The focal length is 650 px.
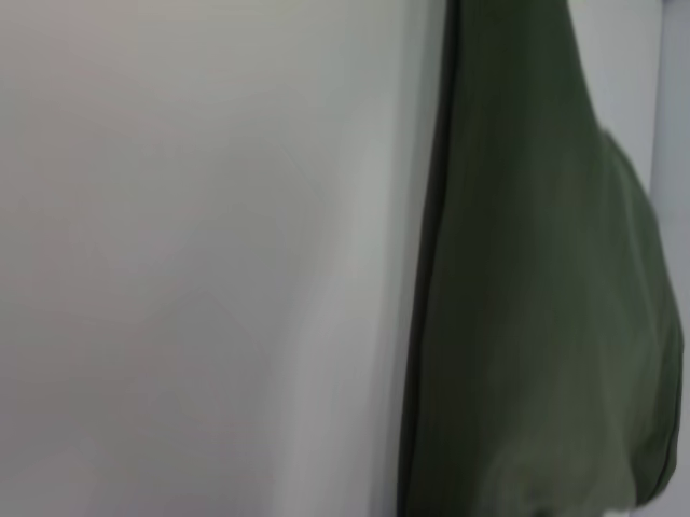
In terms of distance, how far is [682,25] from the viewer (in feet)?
3.061

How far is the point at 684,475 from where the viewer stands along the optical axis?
681 millimetres

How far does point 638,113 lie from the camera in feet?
2.329

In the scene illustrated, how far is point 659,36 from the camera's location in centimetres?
90.3

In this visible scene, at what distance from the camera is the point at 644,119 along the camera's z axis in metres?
0.753

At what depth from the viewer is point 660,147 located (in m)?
0.867
